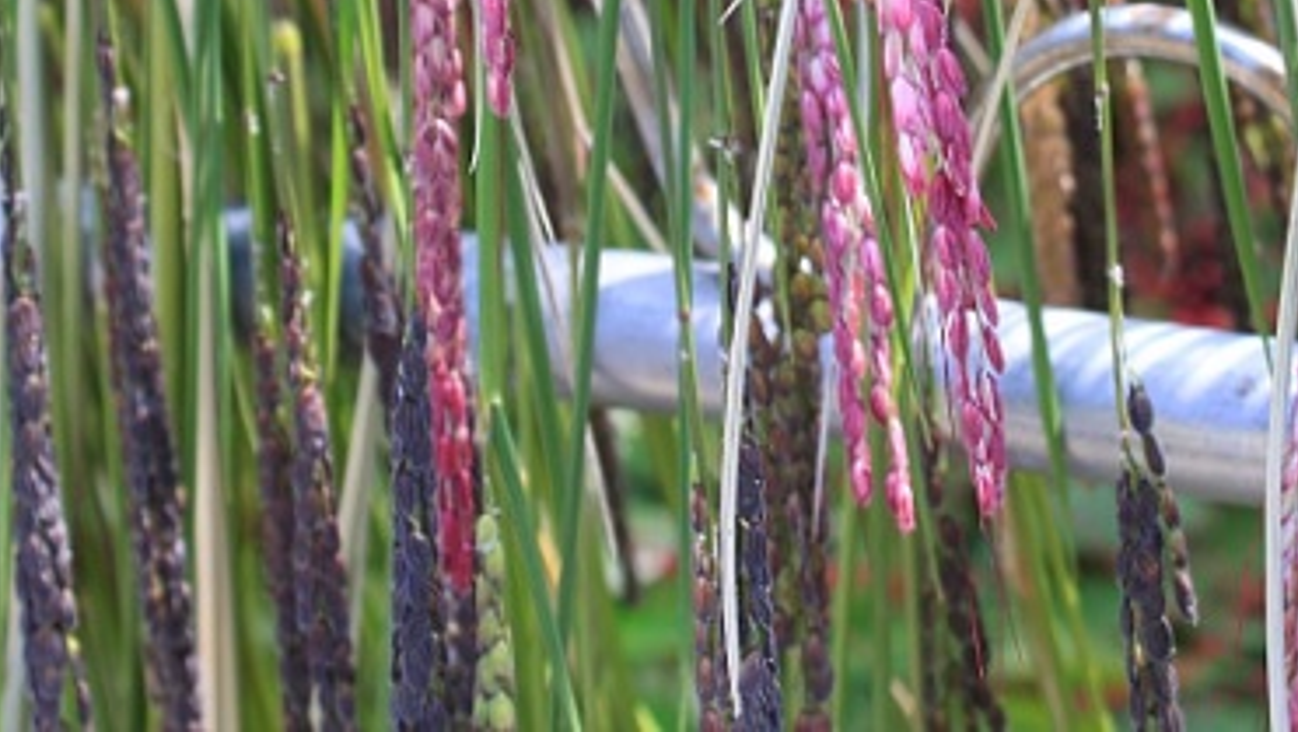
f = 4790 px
camera depth of the metal pipe at pixel (1236, 418): 0.902 m
viewer distance to the seed head cluster at pixel (439, 152): 0.769 m
the black rice grain head at pixel (281, 520) depth from viewpoint: 0.941 m
measured depth of the spot at (544, 50): 1.058 m
